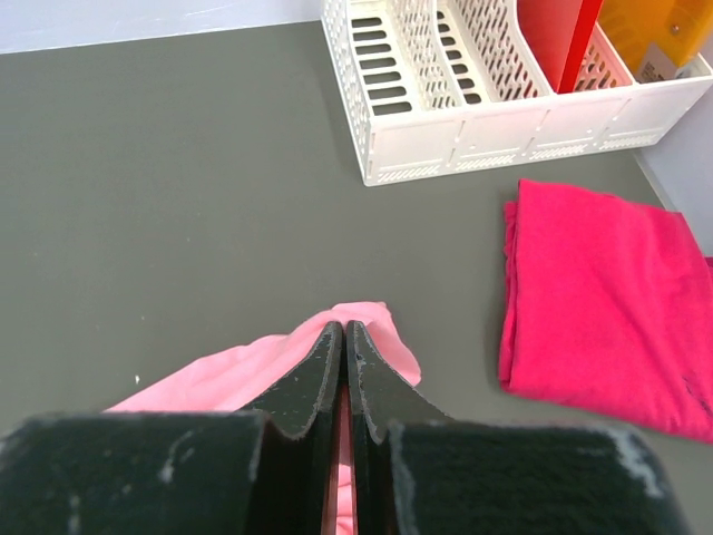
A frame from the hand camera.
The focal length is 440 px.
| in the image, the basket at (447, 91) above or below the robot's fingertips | above |
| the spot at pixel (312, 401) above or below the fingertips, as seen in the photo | below |
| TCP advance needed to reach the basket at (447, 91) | 303 mm |
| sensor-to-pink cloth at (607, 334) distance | 341 mm |
